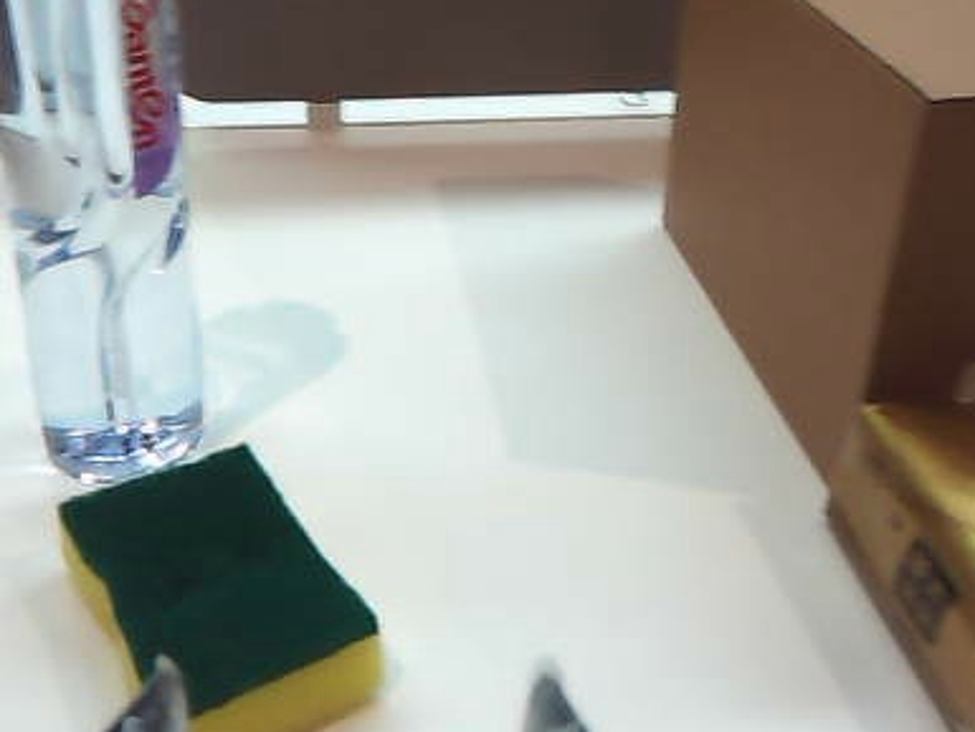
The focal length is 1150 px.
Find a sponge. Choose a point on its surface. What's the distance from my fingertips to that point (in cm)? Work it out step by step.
Where the fingertips would meet: pixel (355, 717), depth ≈ 9.5 cm
Sponge: pixel (196, 563), depth ≈ 37.5 cm
Ahead = object depth − fingertip depth = 37.5 − 9.5 = 28.0 cm
Right of the fingertips ≈ -7.9 cm
Down from the fingertips ≈ 6.2 cm
Straight-line distance = √(ahead² + right² + down²) = √(28.0² + (-7.9)² + 6.2²) = 29.7 cm
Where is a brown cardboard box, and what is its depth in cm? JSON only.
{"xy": [915, 158], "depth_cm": 37.7}
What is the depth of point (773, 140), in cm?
48.7
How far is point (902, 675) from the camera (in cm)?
38.3
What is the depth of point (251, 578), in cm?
36.7
